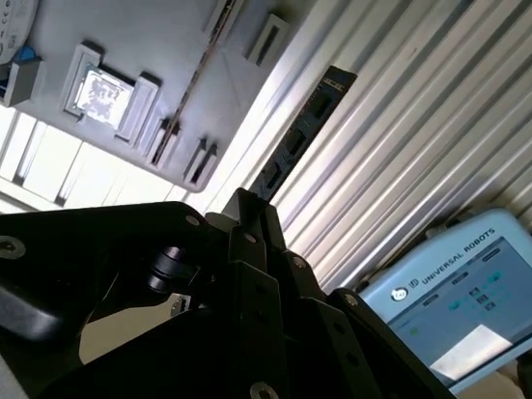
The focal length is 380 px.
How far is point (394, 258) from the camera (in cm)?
40.4
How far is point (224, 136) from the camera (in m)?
0.326
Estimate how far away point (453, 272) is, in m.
0.378
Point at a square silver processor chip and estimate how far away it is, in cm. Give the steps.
Position in the image: (102, 99)
Opposite edges: (93, 118), (113, 76)
Size in the image = sqrt((113 - 93)^2 + (118 - 76)^2) = 47 px
Real size: about 3.6 cm
Depth = focal length * real size / size in the image = 380 * 3.6 / 47 = 29.1 cm
